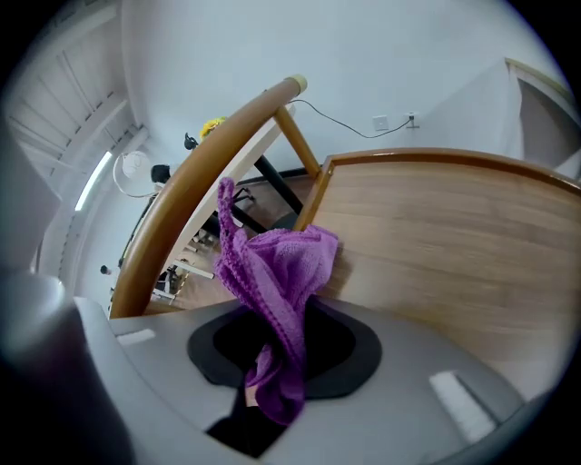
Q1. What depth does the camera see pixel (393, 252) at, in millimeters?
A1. 98 mm.

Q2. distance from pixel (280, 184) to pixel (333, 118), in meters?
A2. 0.592 m.

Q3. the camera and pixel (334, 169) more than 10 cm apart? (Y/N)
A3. Y.

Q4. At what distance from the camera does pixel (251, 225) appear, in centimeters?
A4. 103.9 cm.

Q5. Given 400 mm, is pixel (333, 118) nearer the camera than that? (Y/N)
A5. N.

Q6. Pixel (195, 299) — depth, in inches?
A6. 54.9 in.

